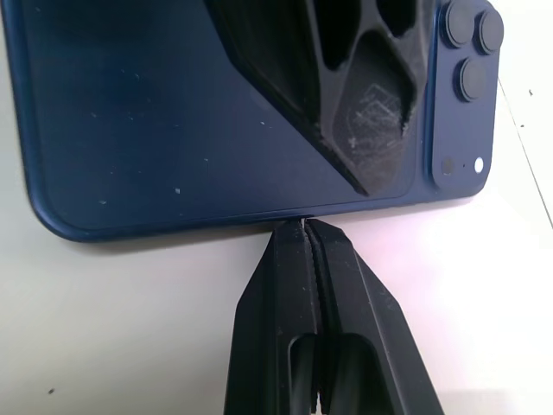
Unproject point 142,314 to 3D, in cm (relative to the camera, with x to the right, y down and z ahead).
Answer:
(-3.2, 2.6, 8.3)

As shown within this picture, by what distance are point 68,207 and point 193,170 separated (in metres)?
0.030

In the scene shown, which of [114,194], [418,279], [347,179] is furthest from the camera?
[418,279]

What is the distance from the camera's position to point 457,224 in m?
0.140

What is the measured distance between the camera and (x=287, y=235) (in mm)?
83

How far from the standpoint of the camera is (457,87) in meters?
0.126

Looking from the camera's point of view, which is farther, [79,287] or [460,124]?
[460,124]

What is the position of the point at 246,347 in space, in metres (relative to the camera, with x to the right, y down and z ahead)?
(-0.004, 0.023, 0.057)

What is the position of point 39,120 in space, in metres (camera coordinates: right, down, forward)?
(-0.050, -0.019, 0.073)

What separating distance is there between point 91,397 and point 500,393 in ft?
0.447

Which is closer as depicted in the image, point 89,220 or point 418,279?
point 89,220

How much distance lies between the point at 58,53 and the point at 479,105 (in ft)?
0.472

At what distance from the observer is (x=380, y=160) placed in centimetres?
6.0

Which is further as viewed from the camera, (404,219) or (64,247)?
(404,219)

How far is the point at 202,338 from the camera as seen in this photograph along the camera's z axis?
0.086 m

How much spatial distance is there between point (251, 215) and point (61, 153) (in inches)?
1.80

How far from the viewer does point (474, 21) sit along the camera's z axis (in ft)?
0.408

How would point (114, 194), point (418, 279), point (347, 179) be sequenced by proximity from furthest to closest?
1. point (418, 279)
2. point (114, 194)
3. point (347, 179)

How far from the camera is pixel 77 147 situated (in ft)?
0.252

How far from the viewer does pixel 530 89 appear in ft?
0.658

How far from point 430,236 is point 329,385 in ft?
0.293

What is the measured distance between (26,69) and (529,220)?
204mm

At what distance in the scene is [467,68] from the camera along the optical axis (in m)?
0.126
